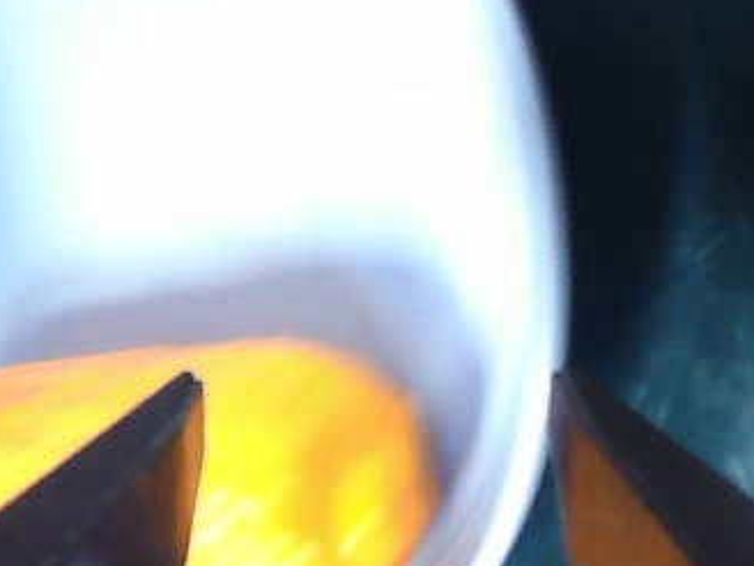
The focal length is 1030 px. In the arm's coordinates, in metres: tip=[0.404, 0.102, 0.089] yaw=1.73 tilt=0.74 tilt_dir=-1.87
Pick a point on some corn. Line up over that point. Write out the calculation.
Corn: pixel (288, 493)
Spot straight below the gripper: (594, 324)
Gap right in the picture ≈ -0.028 m
Gap up in the picture ≈ -0.023 m
Picture right, in the arm's axes = (cos(yaw), sin(yaw)) = (cos(1.73), sin(1.73)) = (-0.159, 0.987)
Picture up, in the arm's axes = (-sin(yaw), cos(yaw)) = (-0.987, -0.159)
Move = gap right × picture right + gap up × picture up = -0.028 × (-0.159, 0.987) + (-0.023) × (-0.987, -0.159) = (0.027, -0.024) m
Target = tip + move = (0.404, 0.102) + (0.027, -0.024) = (0.431, 0.078) m
Distance to move = √(0.027² + (-0.024)²) = 0.036 m
Already lined up (within 0.02 m)? 0.036 ≥ 0.02, so no
